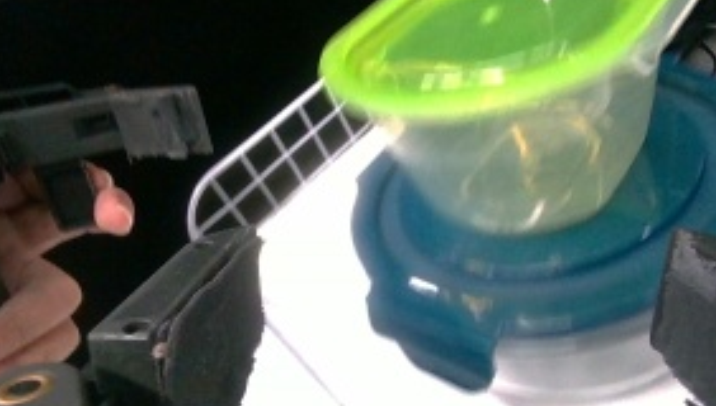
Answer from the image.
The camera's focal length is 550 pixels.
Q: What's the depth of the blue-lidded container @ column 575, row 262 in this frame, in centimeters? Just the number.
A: 15.6
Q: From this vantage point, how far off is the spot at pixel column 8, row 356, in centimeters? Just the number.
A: 21.4
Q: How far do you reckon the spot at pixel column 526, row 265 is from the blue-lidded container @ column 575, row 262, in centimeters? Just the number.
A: 1.4
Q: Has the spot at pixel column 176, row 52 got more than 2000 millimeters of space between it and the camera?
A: no
